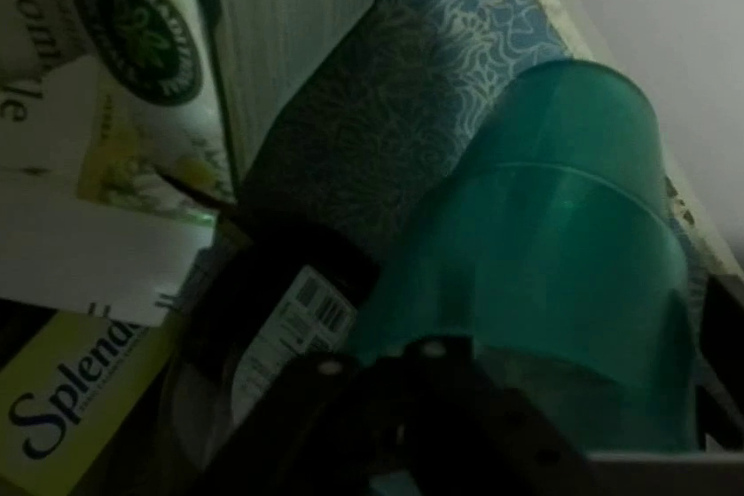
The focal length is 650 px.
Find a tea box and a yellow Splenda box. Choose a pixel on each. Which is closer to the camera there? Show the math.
Tea box: at (151, 35), depth ≈ 13.0 cm
Yellow Splenda box: at (54, 408), depth ≈ 25.3 cm
Compare the depths: 13.0 < 25.3
Closer: tea box
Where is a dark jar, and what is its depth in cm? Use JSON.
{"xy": [293, 302], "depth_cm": 29.4}
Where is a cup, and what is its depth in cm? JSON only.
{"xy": [559, 273], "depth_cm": 14.4}
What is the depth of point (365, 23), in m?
0.24
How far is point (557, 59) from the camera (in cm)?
23.1
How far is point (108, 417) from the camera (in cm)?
26.6
